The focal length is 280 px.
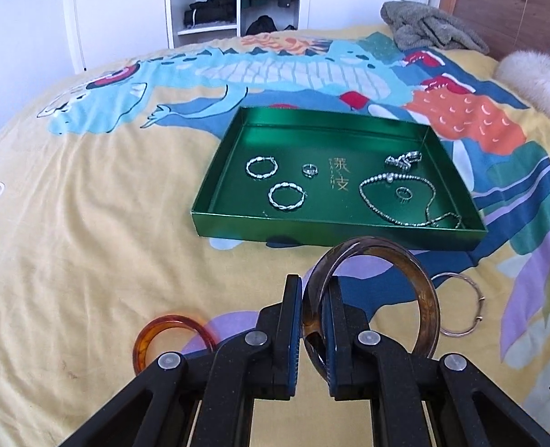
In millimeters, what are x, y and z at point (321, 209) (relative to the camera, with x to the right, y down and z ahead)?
(50, -15, 298)

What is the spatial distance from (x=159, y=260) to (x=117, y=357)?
0.345 feet

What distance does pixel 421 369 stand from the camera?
0.07 meters

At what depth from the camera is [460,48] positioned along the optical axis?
0.57 m

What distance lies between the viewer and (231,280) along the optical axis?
248 mm

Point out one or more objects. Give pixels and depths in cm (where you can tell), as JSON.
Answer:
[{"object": "thin silver bangle", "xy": [470, 309]}, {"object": "dark tortoiseshell bangle", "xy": [429, 300]}, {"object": "silver chain necklace", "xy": [379, 204]}, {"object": "amber bangle", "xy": [155, 336]}, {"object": "green tray", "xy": [342, 229], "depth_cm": 24.9}, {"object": "grey cloth", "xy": [433, 24], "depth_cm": 56.2}]

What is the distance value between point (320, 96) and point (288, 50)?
1.276ft

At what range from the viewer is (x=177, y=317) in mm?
218

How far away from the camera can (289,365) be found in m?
0.08

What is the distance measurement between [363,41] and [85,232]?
101.2 centimetres

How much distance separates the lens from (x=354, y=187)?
320mm

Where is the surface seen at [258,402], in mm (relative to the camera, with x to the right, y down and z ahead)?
(-17, 134, 180)

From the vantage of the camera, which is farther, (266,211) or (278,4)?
(278,4)

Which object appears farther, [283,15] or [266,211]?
[283,15]

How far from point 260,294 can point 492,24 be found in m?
1.24

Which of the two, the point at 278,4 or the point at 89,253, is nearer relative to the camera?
the point at 89,253

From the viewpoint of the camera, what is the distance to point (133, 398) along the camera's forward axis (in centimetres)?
5.7

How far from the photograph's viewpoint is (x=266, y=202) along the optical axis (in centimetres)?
30.6
